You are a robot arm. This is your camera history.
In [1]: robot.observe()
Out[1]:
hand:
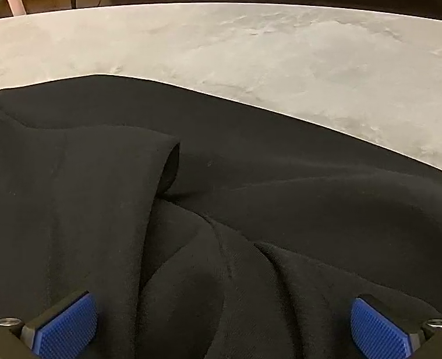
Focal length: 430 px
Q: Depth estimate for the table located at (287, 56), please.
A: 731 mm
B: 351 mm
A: B
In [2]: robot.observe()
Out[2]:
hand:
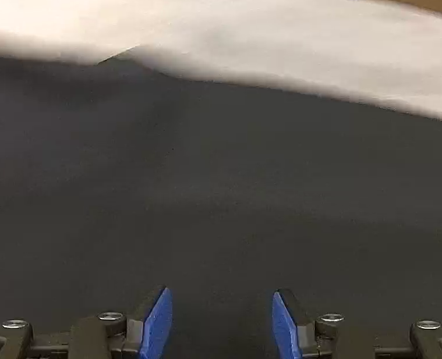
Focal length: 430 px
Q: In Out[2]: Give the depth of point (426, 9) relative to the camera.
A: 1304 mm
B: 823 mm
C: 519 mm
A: A
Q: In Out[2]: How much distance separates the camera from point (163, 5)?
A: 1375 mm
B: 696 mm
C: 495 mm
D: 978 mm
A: C
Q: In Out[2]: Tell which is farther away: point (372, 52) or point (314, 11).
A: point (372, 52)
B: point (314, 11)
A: B
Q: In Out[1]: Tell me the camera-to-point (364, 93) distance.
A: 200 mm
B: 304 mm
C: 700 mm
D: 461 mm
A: B
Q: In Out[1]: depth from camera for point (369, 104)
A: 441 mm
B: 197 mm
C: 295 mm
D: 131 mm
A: C
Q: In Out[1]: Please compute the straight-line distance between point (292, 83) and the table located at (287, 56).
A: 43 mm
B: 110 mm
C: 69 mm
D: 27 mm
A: A
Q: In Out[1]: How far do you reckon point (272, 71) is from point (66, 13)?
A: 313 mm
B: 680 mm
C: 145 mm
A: A
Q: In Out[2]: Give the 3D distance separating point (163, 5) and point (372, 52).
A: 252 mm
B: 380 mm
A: A
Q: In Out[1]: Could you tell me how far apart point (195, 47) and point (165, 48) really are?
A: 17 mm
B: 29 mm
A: B
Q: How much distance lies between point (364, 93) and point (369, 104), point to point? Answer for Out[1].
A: 13 mm
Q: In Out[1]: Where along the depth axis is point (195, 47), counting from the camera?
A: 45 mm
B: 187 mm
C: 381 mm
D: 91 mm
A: C
